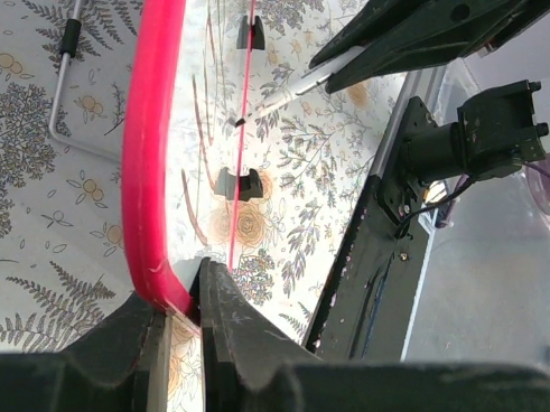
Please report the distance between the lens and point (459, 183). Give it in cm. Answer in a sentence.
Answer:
Along the camera's viewing axis, point (459, 183) is 71 centimetres out.
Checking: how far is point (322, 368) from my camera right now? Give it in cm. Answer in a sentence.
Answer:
The distance from the camera to point (322, 368) is 3 centimetres.
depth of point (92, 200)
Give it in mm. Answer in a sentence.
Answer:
In camera coordinates, point (92, 200) has a depth of 309 millimetres.
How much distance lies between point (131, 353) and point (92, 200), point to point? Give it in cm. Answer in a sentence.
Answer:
Between point (131, 353) and point (92, 200), the distance is 26 centimetres.
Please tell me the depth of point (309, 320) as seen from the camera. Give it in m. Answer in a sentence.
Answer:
Point (309, 320) appears at a camera distance of 0.45 metres.
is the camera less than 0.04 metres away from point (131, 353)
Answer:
nope
